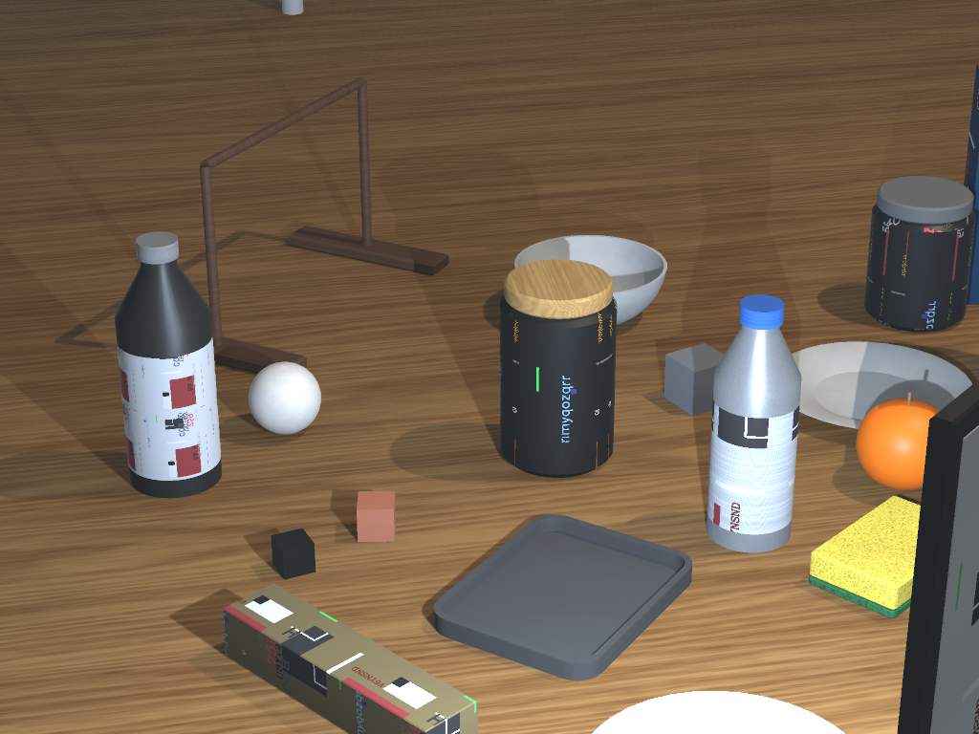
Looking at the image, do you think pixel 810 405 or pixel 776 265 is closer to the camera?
pixel 810 405

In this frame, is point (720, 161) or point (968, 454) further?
point (720, 161)

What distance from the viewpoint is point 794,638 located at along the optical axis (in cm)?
133.6

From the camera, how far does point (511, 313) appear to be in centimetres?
149.1

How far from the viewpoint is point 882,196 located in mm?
1742

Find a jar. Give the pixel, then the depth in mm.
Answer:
(920, 253), 1728 mm

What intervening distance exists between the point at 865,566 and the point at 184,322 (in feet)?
1.67

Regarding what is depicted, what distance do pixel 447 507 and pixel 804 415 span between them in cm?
31.9

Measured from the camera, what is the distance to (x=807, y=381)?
166.2 cm

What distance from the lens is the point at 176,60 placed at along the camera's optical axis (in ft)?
8.14

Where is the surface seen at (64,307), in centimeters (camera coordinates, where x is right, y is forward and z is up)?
(-38.2, 182.1, 5.4)

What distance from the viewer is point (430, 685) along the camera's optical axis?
4.020 feet

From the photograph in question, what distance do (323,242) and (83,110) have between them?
52.4 centimetres

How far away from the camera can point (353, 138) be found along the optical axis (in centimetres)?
222.5

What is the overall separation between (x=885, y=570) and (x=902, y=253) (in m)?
0.45

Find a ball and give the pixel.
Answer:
(284,398)

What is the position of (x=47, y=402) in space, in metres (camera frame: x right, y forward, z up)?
(-0.361, 1.650, -0.029)

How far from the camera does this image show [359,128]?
6.121 feet

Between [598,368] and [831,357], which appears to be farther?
[831,357]
